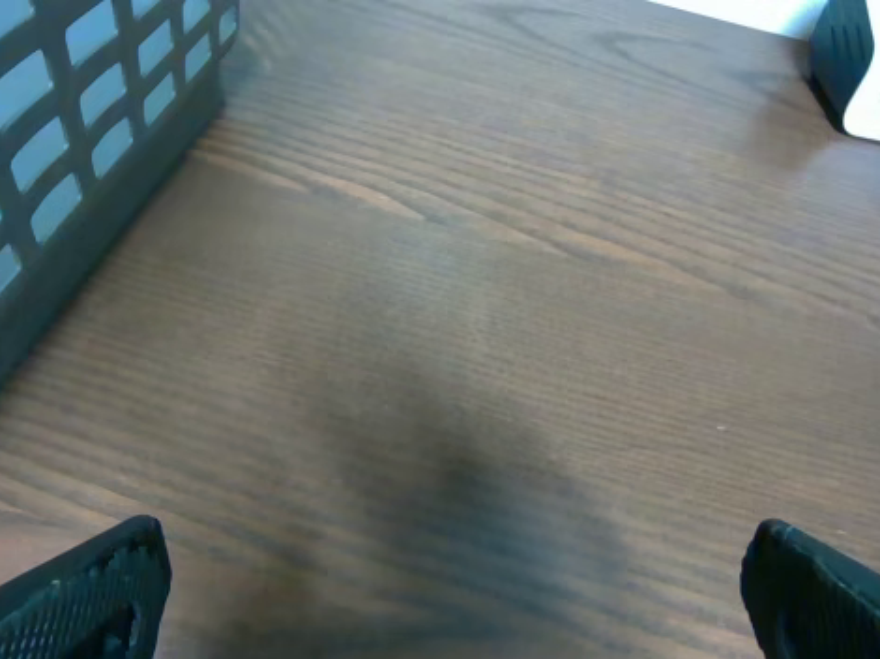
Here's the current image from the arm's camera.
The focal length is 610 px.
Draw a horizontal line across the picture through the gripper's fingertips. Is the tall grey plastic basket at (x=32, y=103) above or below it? above
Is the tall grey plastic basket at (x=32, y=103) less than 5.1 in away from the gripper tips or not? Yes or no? no
